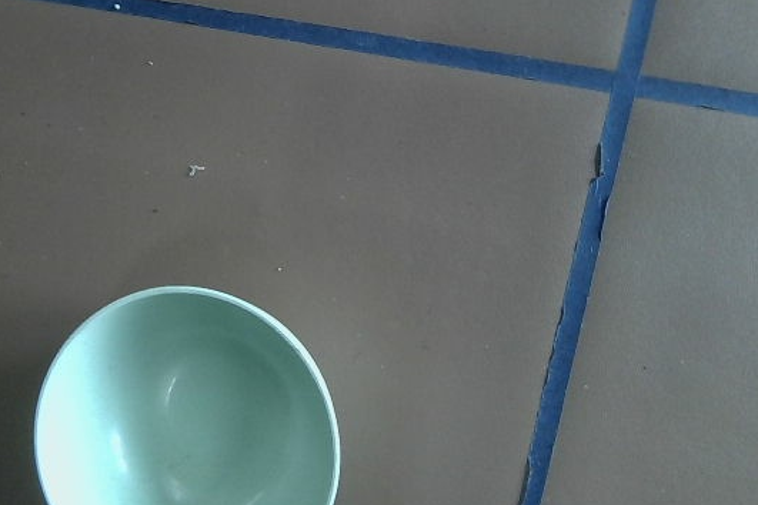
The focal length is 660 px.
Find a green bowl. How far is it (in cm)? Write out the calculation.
Location: (187, 435)
Edges: (34, 433), (337, 433)
Size in pixels = 337 − 34 = 303 px
Physical size ≈ 13.3 cm
Depth = focal length × physical size ÷ size in pixels = 660 × 13.3 ÷ 303 = 29.0 cm
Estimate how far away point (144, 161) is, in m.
0.335
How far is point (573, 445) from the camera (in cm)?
30.0
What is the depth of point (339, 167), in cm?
31.8
